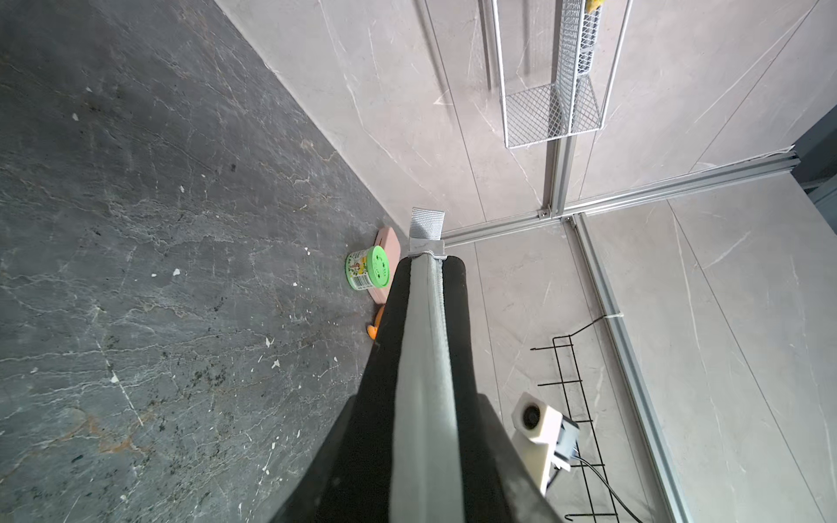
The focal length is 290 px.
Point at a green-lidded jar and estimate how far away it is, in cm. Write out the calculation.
Pixel: (367, 264)
Endpoints: (362, 250), (372, 287)
Apparent size = √((372 − 362)² + (287 − 250)²) = 38 px
Physical size ≈ 6.0 cm
Depth = focal length × physical size / apparent size = 290 × 6.0 / 38 = 45.8 cm
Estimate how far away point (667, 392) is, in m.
0.619
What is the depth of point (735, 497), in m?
0.537
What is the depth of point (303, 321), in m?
0.371
